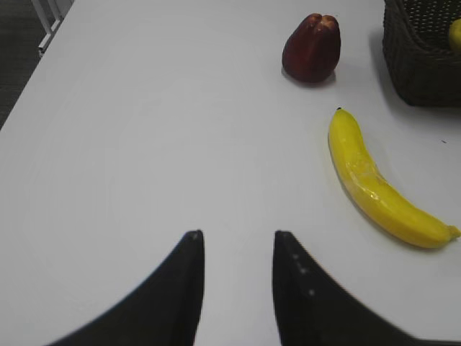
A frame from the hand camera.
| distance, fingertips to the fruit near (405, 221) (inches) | 9.9 |
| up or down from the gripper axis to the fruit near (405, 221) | down |
